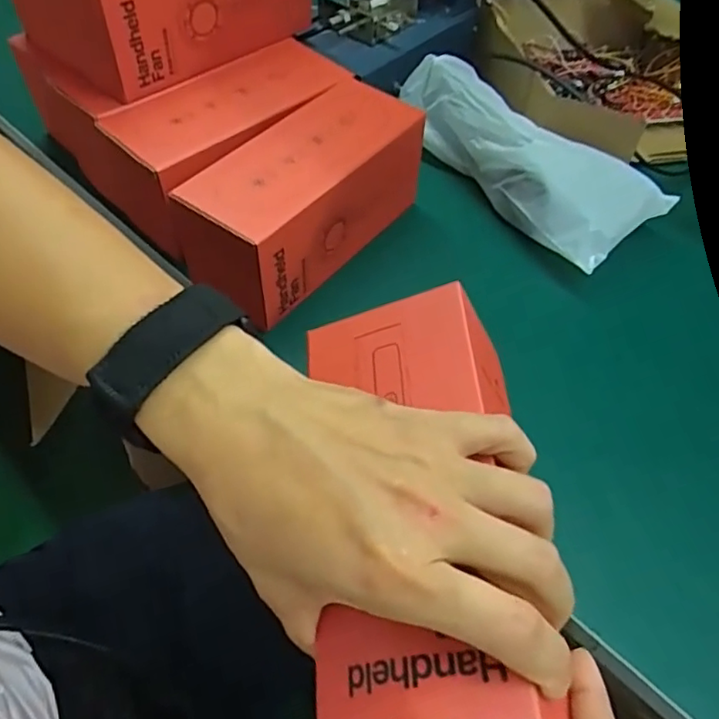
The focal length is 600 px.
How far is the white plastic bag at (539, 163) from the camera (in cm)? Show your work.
Edges: (402, 86), (633, 230)
Real size ≈ 22.1 cm
Size in the image = √((633 − 402)² + (230 − 86)²) = 272 px
Depth = focal length × real size ÷ size in the image = 600 × 22.1 ÷ 272 = 48.8 cm
